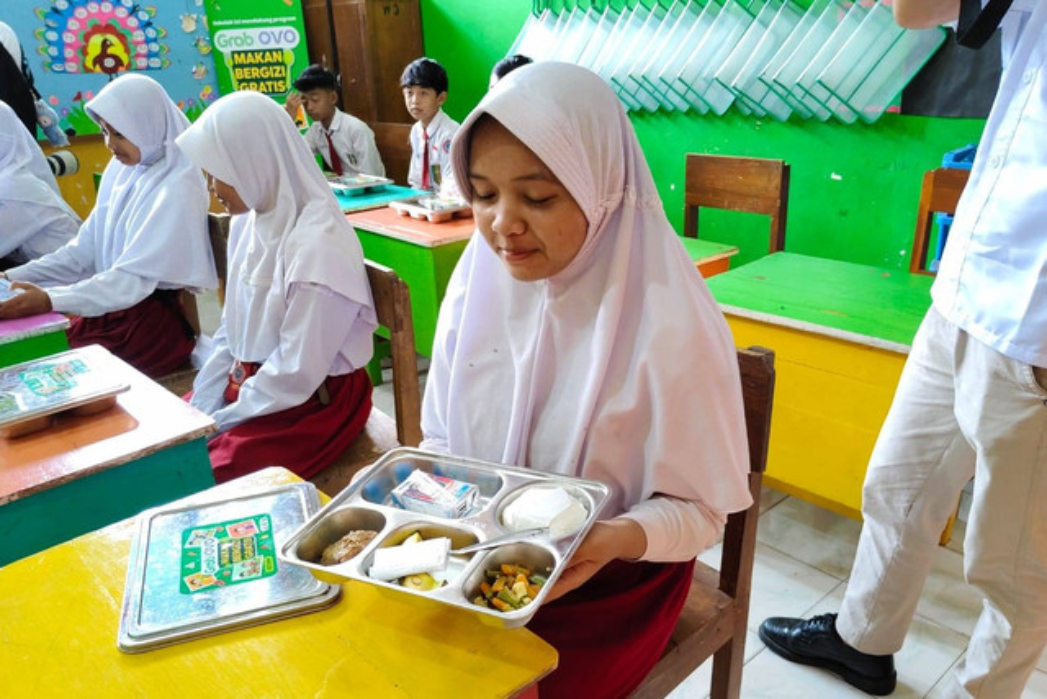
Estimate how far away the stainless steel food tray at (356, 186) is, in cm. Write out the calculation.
Edge pixels: (329, 187), (392, 182)
True span ≈ 31.8 cm
Apparent span = √((392 - 329)² + (187 - 182)²) = 63 px
Focal length ≈ 730 px
Distance = focal length × true span / apparent span = 730 × 31.8 / 63 = 368.5 cm
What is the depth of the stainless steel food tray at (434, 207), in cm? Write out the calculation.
Edge pixels: (389, 203), (471, 214)
True span ≈ 34.9 cm
Apparent span = √((471 - 389)² + (214 - 203)²) = 83 px
Distance = focal length × true span / apparent span = 730 × 34.9 / 83 = 307.0 cm
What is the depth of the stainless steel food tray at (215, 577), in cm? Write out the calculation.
Edge pixels: (117, 638), (341, 586)
True span ≈ 26.2 cm
Apparent span = √((341 - 117)² + (638 - 586)²) = 230 px
Distance = focal length × true span / apparent span = 730 × 26.2 / 230 = 83.2 cm
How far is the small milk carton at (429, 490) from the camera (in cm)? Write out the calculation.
Edge pixels: (398, 485), (476, 507)
True span ≈ 9.6 cm
Apparent span = √((476 - 398)² + (507 - 485)²) = 81 px
Distance = focal length × true span / apparent span = 730 × 9.6 / 81 = 86.5 cm
